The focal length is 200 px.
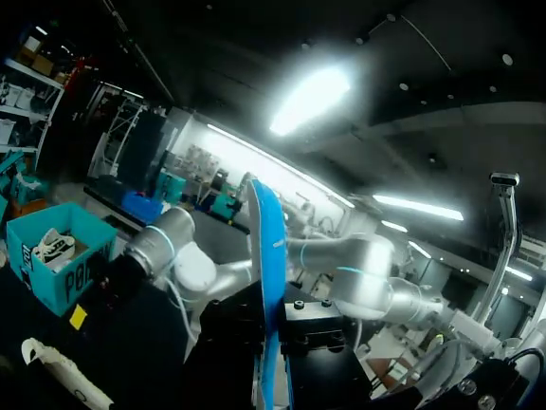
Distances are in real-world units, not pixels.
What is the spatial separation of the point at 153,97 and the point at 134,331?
248.00 inches

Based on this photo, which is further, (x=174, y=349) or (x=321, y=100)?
(x=321, y=100)

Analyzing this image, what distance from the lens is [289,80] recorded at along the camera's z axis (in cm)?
290.2

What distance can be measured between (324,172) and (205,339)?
5.923 meters

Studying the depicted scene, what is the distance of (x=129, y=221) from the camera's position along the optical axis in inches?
47.76

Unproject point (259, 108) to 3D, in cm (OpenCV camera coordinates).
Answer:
(-31.8, -226.8, 433.1)

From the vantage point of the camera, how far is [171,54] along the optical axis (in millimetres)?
3059

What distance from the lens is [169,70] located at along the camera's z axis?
12.222ft

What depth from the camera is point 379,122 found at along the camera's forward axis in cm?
262.5

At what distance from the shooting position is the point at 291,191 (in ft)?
19.087

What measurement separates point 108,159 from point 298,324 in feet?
16.936

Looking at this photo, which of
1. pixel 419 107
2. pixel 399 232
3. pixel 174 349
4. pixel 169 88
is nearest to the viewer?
pixel 174 349

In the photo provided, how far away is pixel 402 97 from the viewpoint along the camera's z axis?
1.999 m

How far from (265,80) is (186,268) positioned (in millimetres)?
3688

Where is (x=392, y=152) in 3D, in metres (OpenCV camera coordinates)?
(2.357, -1.050, 3.343)

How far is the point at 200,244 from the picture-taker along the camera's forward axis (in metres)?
1.431

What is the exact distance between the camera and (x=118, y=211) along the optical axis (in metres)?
1.201

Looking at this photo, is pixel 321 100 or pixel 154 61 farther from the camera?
pixel 154 61

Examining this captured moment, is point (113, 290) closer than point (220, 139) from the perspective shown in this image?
Yes

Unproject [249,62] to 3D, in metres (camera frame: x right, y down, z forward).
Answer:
(-0.391, -2.458, 2.792)

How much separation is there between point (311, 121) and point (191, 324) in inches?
162.62

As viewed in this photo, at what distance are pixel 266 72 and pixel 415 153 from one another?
303.8 cm

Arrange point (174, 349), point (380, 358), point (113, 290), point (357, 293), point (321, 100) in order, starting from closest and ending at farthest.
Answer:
point (113, 290), point (357, 293), point (174, 349), point (380, 358), point (321, 100)
